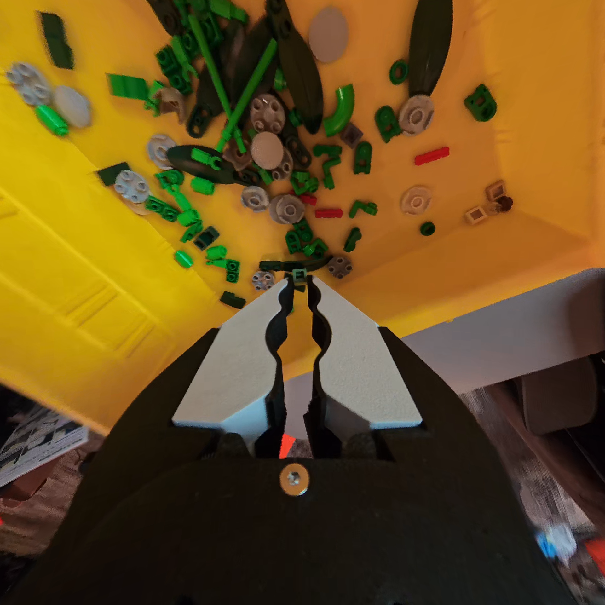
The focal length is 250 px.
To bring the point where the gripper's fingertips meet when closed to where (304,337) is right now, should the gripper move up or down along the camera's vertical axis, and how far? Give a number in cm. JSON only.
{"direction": "down", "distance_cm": 3.6}

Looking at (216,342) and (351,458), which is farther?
(216,342)

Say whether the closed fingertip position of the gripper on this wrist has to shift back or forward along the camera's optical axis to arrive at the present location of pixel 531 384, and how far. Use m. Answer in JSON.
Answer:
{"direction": "forward", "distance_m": 0.191}

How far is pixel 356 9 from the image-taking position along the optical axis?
101 millimetres

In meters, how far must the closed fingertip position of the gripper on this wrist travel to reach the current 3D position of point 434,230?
0.081

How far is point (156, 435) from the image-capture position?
6.2cm

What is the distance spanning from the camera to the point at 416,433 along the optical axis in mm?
62

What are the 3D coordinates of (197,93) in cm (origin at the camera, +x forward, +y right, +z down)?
(11.6, -4.8, -9.5)

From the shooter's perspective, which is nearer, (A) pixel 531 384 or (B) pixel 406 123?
(B) pixel 406 123

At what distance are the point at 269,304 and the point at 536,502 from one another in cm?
288.3

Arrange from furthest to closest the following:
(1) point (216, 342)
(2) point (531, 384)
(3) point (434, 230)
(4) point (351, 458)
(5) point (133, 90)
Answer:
(2) point (531, 384), (3) point (434, 230), (5) point (133, 90), (1) point (216, 342), (4) point (351, 458)

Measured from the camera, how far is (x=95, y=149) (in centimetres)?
13.3

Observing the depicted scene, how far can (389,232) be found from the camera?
152 mm

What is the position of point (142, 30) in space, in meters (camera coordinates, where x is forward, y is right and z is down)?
(0.106, -0.067, -0.114)

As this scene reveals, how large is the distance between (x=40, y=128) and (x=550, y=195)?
236 mm

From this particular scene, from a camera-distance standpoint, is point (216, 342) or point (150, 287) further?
point (150, 287)

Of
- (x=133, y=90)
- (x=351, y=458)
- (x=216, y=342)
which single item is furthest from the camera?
(x=133, y=90)

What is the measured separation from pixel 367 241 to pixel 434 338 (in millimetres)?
103

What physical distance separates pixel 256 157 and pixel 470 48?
10.0cm

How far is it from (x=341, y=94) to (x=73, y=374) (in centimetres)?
16.0

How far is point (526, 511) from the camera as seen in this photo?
6.357 feet

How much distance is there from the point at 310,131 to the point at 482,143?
8.4cm

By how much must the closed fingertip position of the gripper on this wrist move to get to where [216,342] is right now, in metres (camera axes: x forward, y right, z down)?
(-0.063, -0.030, 0.028)

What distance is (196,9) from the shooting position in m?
0.099

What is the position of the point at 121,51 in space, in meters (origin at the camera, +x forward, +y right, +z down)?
(0.110, -0.079, -0.109)

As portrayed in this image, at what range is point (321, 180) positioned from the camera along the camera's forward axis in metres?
0.137

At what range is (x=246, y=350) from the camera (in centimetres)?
8.6
